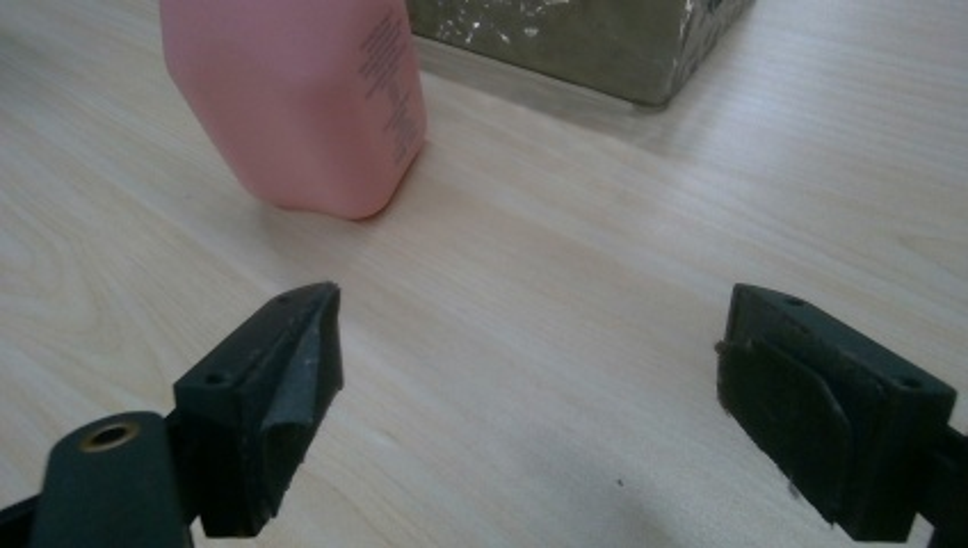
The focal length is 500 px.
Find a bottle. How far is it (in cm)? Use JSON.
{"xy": [293, 71], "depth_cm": 14.8}
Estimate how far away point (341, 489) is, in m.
0.144
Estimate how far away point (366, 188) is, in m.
0.187
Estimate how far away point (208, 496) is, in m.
0.066
